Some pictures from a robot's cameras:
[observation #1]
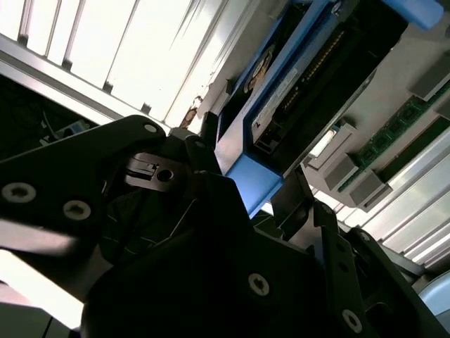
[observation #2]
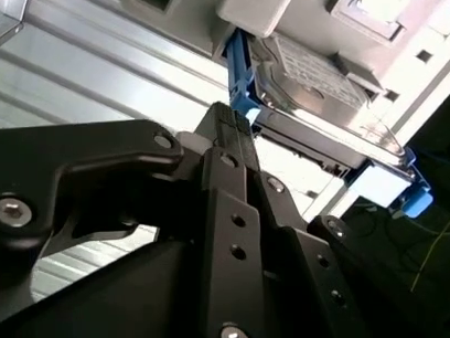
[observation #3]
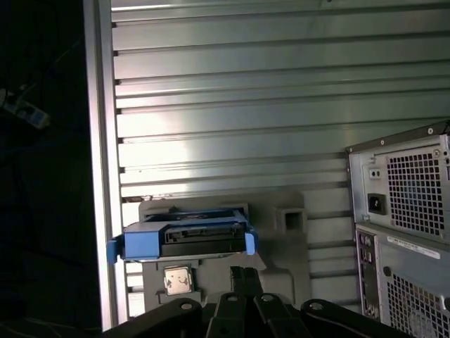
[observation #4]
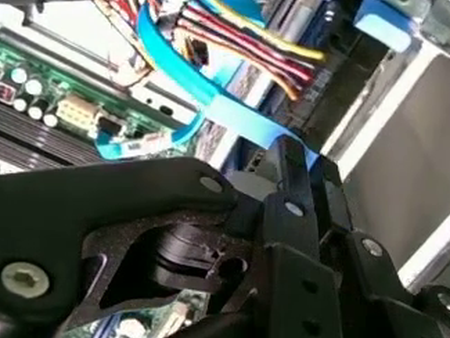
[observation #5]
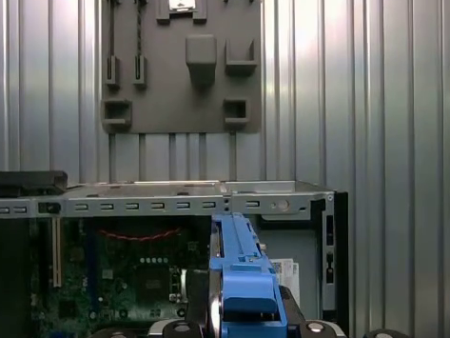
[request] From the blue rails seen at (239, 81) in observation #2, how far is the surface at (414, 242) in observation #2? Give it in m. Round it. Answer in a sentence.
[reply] The blue rails seen at (239, 81) in observation #2 and the surface at (414, 242) in observation #2 sit about 1.50 m from each other.
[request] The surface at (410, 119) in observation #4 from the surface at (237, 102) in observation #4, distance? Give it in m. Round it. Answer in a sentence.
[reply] The distance of the surface at (410, 119) in observation #4 from the surface at (237, 102) in observation #4 is about 0.17 m.
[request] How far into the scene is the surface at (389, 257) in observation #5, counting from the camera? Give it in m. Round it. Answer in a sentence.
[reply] The range from the camera to the surface at (389, 257) in observation #5 is 0.51 m.
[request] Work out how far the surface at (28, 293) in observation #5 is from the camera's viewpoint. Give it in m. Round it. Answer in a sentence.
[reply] The distance between the lens and the surface at (28, 293) in observation #5 is 0.47 m.
